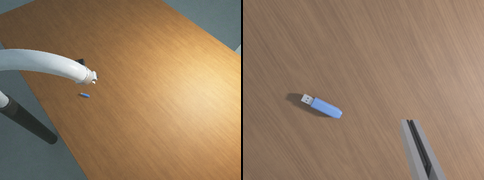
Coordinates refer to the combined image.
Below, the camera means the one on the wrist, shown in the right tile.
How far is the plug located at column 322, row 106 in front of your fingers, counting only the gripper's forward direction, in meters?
Around 0.078 m forward.
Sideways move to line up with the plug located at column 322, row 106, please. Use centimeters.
7.7 cm left.
